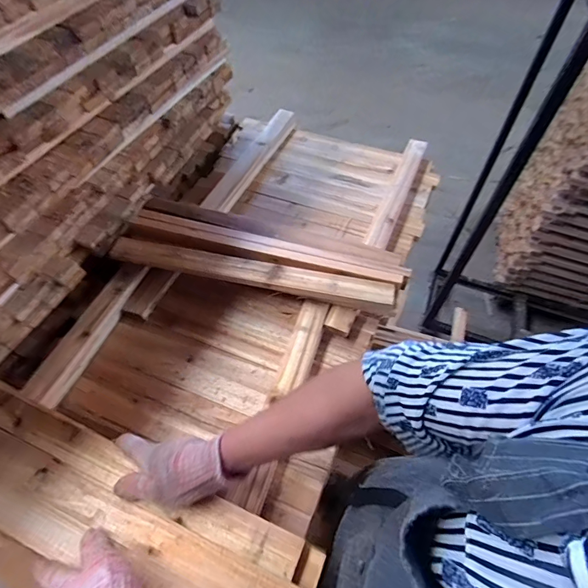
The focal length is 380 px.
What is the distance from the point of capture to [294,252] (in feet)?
2.180

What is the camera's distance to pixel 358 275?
0.639 meters

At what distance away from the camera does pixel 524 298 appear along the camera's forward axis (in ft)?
7.229

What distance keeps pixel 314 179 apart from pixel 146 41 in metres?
0.414

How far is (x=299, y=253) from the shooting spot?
0.662 meters

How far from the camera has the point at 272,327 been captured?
668 mm

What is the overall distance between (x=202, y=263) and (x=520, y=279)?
204.1 cm

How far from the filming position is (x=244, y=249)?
68.3 centimetres

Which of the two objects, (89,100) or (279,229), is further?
(279,229)

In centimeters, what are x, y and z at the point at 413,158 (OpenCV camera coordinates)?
(27.1, -30.7, 85.9)

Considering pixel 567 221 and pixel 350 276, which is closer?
pixel 350 276

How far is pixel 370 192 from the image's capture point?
0.852 meters

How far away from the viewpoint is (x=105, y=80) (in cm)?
60.7

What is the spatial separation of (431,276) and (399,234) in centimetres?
174.8

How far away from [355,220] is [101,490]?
0.640 m

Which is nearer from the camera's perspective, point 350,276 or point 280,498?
point 280,498

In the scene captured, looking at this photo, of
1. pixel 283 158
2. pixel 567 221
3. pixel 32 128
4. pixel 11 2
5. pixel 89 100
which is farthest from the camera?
pixel 567 221

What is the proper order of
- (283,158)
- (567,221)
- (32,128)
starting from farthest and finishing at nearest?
(567,221)
(283,158)
(32,128)

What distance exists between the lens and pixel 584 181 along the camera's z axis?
1.524 metres

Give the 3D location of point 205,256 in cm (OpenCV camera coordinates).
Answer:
(-15.6, -6.5, 67.0)

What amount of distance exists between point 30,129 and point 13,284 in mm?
227

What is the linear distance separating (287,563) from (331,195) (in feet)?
2.246

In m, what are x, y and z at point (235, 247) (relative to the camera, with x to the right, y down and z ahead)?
(-0.105, -0.084, 0.681)
